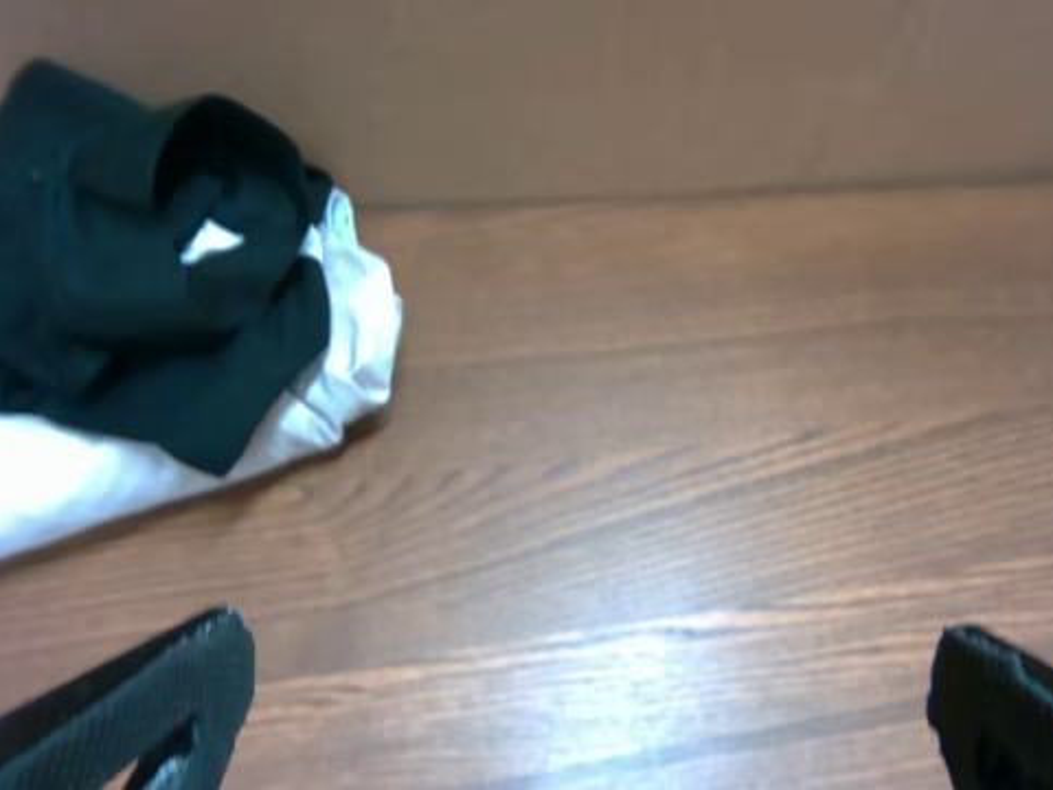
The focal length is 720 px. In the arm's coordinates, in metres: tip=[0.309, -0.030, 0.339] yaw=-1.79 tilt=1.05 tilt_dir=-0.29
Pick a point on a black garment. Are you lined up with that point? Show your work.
Black garment: pixel (55, 314)
Where the gripper would land if it went straight down: below the picture
Error right in the picture ~ -0.251 m
Error up in the picture ~ 0.206 m
Picture right, in the arm's axes = (cos(yaw), sin(yaw)) = (cos(-1.79), sin(-1.79)) = (-0.217, -0.976)
Picture up, in the arm's axes = (-sin(yaw), cos(yaw)) = (0.976, -0.217)
Move = error right * picture right + error up * picture up = -0.251 * (-0.217, -0.976) + 0.206 * (0.976, -0.217) = (0.256, 0.200) m
Goal = tip + move = (0.309, -0.030) + (0.256, 0.200) = (0.565, 0.170) m
Distance to move = sqrt(0.256**2 + 0.200**2) = 0.325 m
Lined up (within 0.02 m)? 0.325 >= 0.02, so no
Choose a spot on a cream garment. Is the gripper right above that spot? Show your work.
Cream garment: pixel (12, 481)
Where the gripper would land if it went straight down: below the picture
Error right in the picture ~ -0.280 m
Error up in the picture ~ 0.145 m
Picture right, in the arm's axes = (cos(yaw), sin(yaw)) = (cos(-1.79), sin(-1.79)) = (-0.217, -0.976)
Picture up, in the arm's axes = (-sin(yaw), cos(yaw)) = (0.976, -0.217)
Move = error right * picture right + error up * picture up = -0.280 * (-0.217, -0.976) + 0.145 * (0.976, -0.217) = (0.202, 0.242) m
Goal = tip + move = (0.309, -0.030) + (0.202, 0.242) = (0.511, 0.212) m
Distance to move = sqrt(0.202**2 + 0.242**2) = 0.315 m
Lined up (within 0.02 m)? 0.315 >= 0.02, so no
